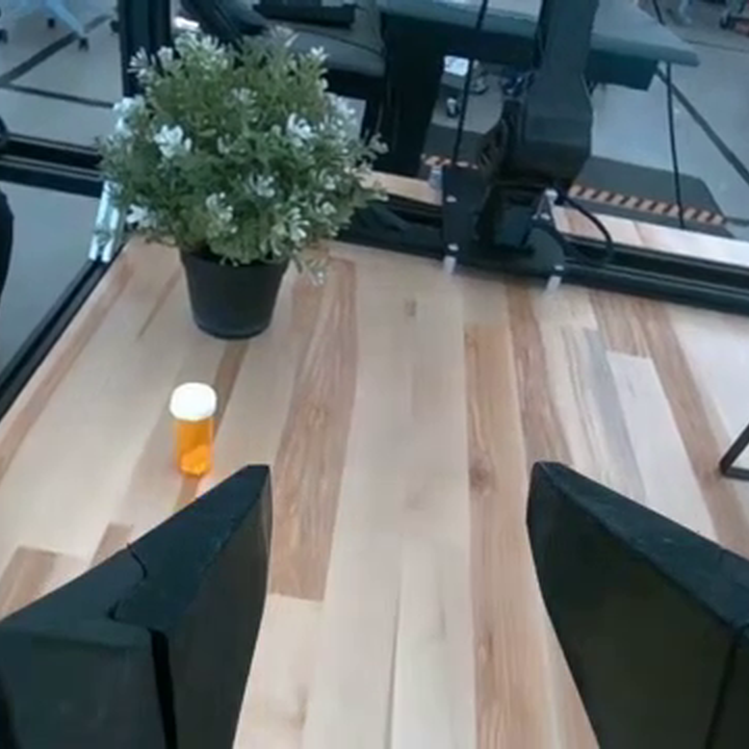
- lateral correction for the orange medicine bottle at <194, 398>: 0.10 meters to the left
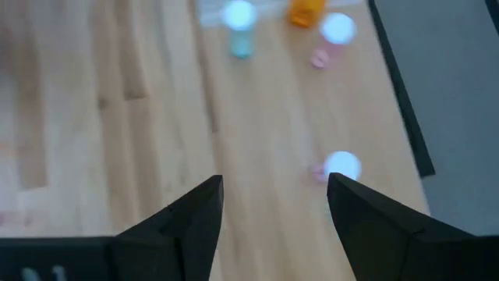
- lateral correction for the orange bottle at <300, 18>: 0.04 meters to the right
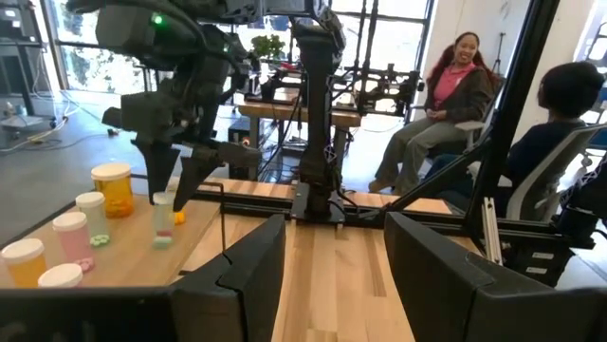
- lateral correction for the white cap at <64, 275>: 0.20 meters to the left
